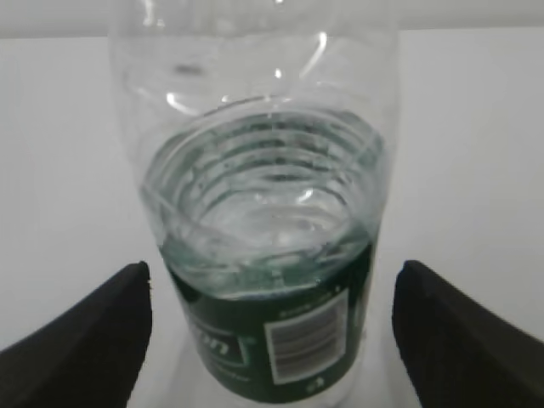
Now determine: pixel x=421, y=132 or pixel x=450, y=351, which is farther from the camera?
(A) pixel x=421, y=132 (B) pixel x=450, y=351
(A) pixel x=421, y=132
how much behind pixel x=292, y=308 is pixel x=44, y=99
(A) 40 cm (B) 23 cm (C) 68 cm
(B) 23 cm
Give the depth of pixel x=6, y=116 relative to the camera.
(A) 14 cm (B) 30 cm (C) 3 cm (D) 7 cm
(B) 30 cm
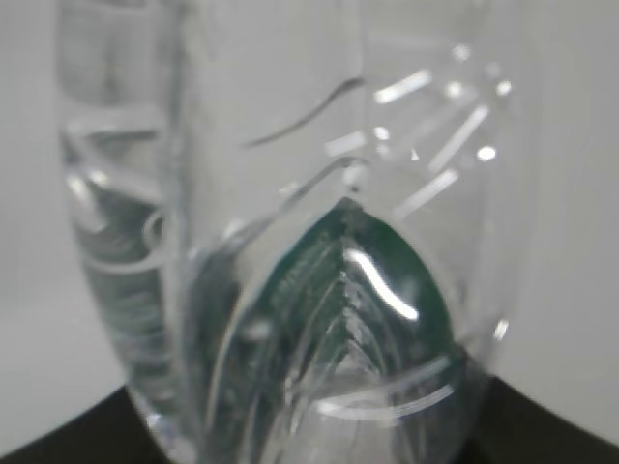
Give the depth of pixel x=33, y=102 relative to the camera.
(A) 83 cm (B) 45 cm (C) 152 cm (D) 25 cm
(D) 25 cm
